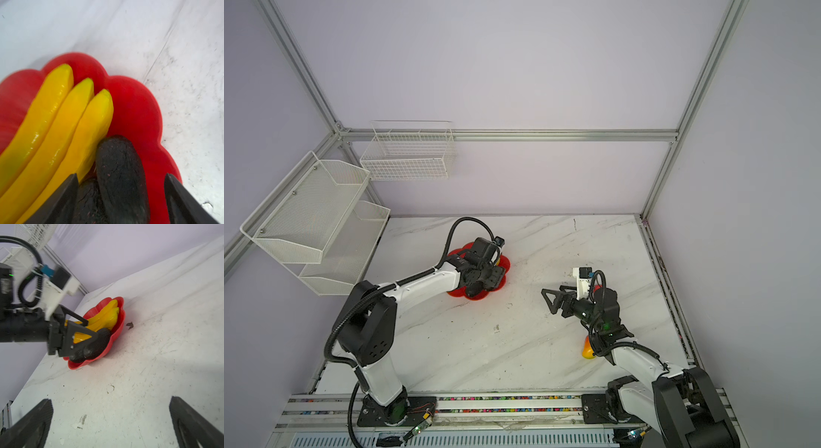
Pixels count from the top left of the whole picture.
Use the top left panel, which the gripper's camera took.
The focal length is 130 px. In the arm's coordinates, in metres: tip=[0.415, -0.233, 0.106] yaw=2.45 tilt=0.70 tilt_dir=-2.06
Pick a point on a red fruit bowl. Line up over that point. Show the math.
Red fruit bowl: at (136, 108)
Going straight down, the gripper lands at: (125, 173)
Offset right in the picture ≈ 0.011 m
Offset up in the picture ≈ 0.062 m
Picture right, in the arm's axes = (cos(yaw), sin(yaw)) = (cos(2.45), sin(2.45)) = (-0.770, 0.638)
Picture up, in the arm's axes = (-sin(yaw), cos(yaw)) = (-0.638, -0.770)
Move = offset right · picture right + offset up · picture up = 0.011 · (-0.770, 0.638) + 0.062 · (-0.638, -0.770) = (-0.048, -0.041) m
Target = tip + move = (0.415, -0.233) + (-0.048, -0.041) = (0.367, -0.274) m
Distance to move = √((-0.048)² + (-0.041)²) = 0.063 m
Lined up before moving (within 0.02 m)? 0.063 ≥ 0.02, so no
